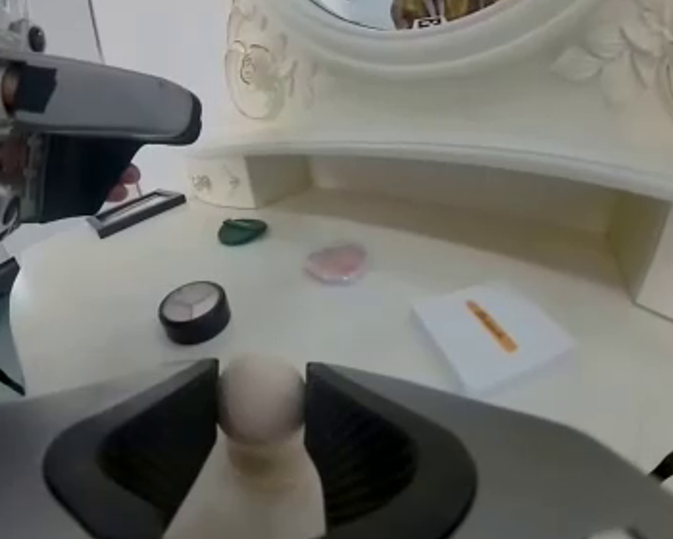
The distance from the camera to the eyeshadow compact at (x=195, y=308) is 17.6 cm.
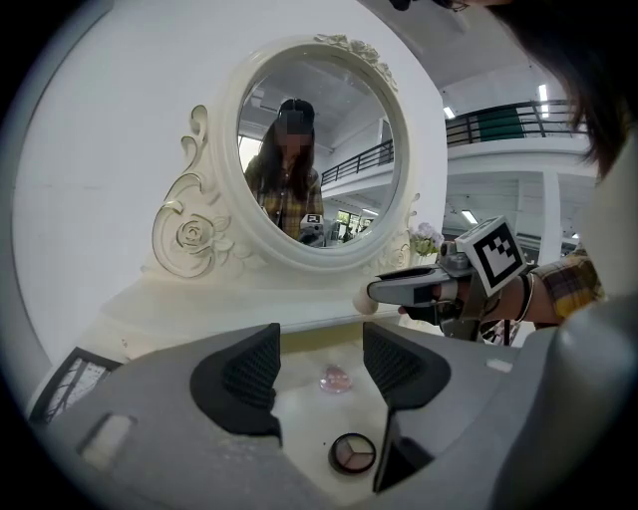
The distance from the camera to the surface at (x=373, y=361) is 7.6 cm.
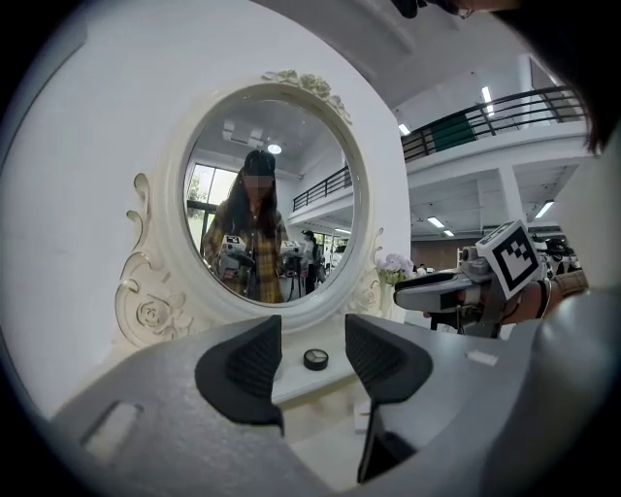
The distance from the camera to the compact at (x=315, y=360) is 23.6 cm.
